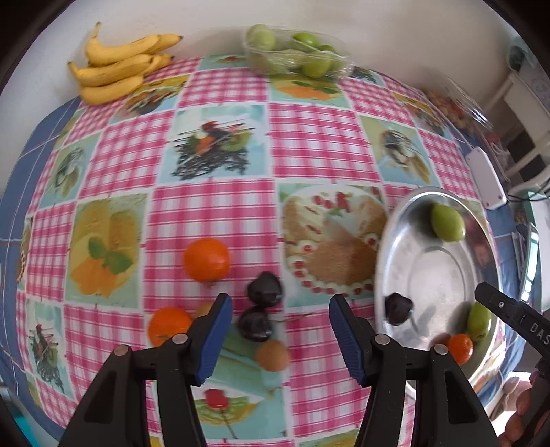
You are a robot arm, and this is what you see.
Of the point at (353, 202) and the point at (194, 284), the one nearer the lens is the point at (194, 284).
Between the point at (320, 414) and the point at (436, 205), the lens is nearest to the point at (320, 414).
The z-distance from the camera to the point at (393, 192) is 8 inches.
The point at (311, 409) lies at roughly 5 inches from the camera.
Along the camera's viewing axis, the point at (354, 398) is 6 inches out.
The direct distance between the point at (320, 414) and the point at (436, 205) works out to 9 inches.
